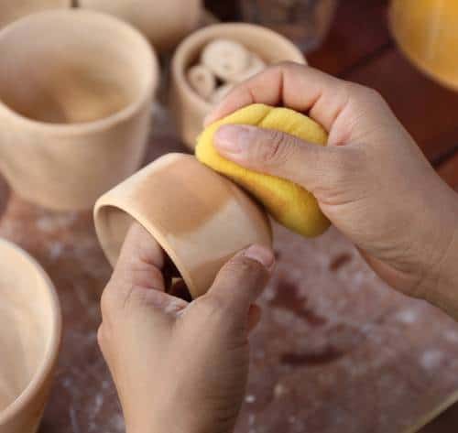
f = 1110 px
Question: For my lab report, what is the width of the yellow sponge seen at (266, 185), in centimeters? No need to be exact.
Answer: My estimate is 5 cm.

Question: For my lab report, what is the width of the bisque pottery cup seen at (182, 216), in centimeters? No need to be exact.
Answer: My estimate is 8 cm.

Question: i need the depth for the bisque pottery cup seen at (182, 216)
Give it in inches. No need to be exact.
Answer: 20 in from the camera.

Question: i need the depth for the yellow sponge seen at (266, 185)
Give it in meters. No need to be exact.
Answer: Somewhere near 0.52 m.

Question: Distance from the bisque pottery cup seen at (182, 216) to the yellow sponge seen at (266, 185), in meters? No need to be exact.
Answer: Around 0.05 m, point to point.

